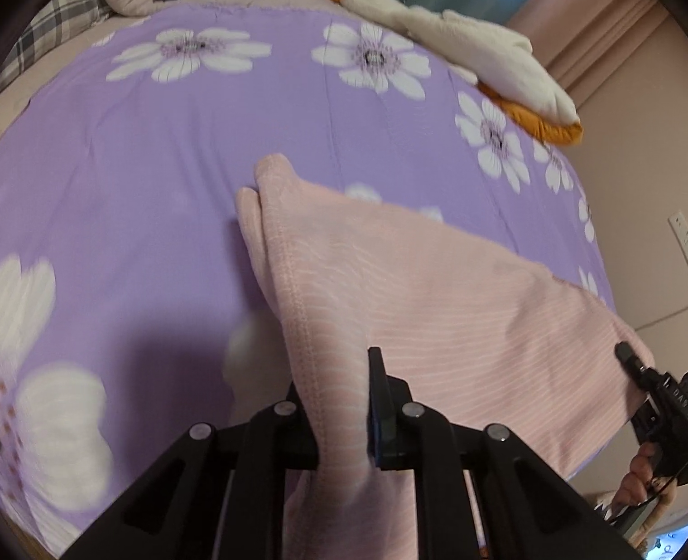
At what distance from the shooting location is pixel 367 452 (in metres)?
0.072

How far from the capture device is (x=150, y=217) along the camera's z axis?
14.4cm

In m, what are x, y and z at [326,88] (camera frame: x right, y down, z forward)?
(-0.025, -0.261, 0.313)

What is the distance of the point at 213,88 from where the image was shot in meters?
0.225

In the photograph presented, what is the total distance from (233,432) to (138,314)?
9.6cm

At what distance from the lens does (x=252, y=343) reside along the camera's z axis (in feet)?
0.458

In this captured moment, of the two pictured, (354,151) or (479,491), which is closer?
(479,491)

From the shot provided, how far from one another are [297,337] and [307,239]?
5.1 cm

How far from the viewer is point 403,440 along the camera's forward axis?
6.8 cm

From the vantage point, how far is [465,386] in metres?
0.157

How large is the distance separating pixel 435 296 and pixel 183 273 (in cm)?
15.9

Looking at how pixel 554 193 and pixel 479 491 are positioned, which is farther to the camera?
pixel 554 193

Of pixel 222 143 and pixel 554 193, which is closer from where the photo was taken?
pixel 222 143

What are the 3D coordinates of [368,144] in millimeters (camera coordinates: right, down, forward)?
(26, -148, 277)

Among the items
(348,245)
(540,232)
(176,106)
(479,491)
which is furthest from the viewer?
(540,232)

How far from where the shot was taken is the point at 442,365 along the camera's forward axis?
15.6cm

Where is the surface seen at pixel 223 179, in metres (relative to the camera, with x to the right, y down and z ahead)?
(-0.088, -0.073, 0.180)

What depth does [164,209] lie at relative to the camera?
0.494 feet

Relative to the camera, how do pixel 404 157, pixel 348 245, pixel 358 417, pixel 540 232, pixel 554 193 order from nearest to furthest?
pixel 358 417 → pixel 348 245 → pixel 404 157 → pixel 540 232 → pixel 554 193

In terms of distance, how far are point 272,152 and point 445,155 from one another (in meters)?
0.256

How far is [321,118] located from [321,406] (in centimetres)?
28.9

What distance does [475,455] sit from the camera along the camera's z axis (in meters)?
0.060

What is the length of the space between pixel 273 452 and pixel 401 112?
43.1 centimetres
